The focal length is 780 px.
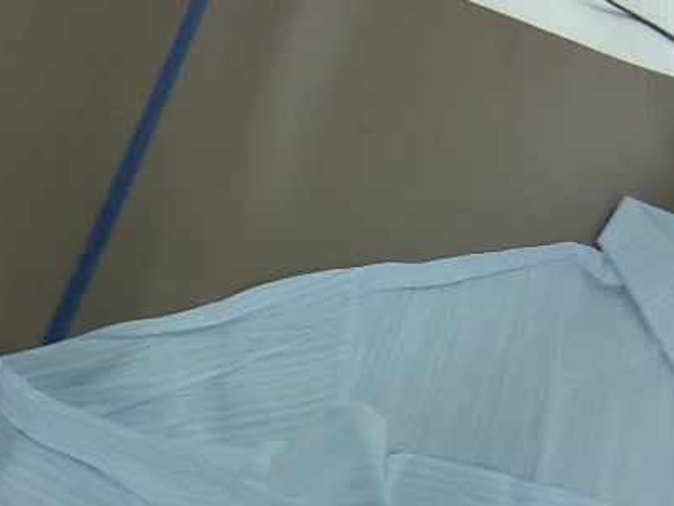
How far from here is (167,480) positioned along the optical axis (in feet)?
1.257

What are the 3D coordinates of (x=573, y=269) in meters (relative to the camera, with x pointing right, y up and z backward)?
(0.142, -0.010, -0.471)

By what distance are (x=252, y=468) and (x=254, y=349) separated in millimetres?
62

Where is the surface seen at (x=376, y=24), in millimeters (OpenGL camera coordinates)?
(25, 144, -501)

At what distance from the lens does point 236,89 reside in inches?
18.29

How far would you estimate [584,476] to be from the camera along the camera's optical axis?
0.431m

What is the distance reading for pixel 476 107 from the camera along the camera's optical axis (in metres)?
0.497

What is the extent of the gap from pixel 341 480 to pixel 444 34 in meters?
0.380

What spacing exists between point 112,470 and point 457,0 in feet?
1.184

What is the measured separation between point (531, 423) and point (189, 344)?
195mm

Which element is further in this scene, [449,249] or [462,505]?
[449,249]

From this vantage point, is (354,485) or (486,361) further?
(486,361)

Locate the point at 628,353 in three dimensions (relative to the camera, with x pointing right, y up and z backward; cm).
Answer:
(17.3, -6.0, -46.2)

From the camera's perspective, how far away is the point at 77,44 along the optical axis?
452 mm

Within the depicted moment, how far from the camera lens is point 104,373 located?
0.392 metres

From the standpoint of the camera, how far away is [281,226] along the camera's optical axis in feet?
1.452

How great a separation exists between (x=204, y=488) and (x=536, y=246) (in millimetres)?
241

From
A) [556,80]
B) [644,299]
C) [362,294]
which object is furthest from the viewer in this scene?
[556,80]

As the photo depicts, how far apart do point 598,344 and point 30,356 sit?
317 mm

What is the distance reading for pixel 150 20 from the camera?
46.7 cm

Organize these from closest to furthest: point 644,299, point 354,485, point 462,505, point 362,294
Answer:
1. point 354,485
2. point 462,505
3. point 362,294
4. point 644,299

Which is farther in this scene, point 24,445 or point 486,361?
point 486,361

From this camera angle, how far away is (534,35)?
1.719 ft
